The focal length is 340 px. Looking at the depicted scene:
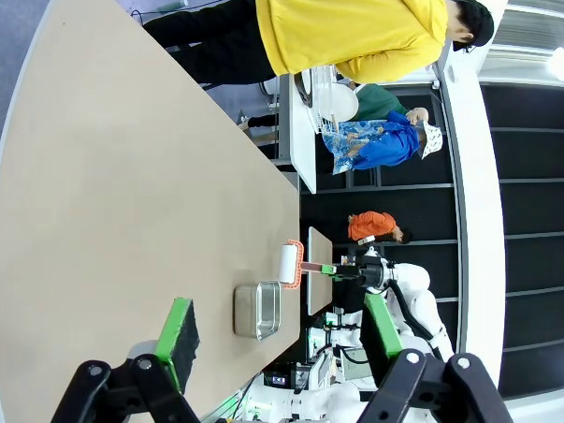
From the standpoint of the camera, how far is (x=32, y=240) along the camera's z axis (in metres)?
0.24

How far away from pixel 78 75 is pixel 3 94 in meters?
0.99

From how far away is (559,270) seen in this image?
8.894 feet

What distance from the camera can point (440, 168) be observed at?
3440mm

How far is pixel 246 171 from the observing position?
80.4cm

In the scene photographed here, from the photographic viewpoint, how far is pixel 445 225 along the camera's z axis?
3.33 metres

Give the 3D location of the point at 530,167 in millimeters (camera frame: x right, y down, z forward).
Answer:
(2690, -472, 2966)

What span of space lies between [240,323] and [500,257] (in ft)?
10.57

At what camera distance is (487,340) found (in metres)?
2.81

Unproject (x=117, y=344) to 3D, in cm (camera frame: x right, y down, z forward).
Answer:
(-19.1, 15.5, 34.3)

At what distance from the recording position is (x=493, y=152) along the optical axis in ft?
10.22

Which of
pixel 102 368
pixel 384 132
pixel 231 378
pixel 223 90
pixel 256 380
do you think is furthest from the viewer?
pixel 223 90

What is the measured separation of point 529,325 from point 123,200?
3825 mm

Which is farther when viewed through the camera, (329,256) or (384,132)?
(329,256)

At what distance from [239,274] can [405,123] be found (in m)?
1.61

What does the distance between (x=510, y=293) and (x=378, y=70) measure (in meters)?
2.95

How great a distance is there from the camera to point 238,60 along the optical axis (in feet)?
3.67

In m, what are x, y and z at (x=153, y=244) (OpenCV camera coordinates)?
(-0.173, 0.045, 0.436)

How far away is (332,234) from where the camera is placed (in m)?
3.71

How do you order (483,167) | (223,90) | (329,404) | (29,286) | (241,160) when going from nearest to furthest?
(29,286) → (241,160) → (329,404) → (223,90) → (483,167)

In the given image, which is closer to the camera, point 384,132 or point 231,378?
point 231,378

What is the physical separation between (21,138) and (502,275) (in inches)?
144.91

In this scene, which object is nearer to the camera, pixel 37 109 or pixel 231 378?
pixel 37 109
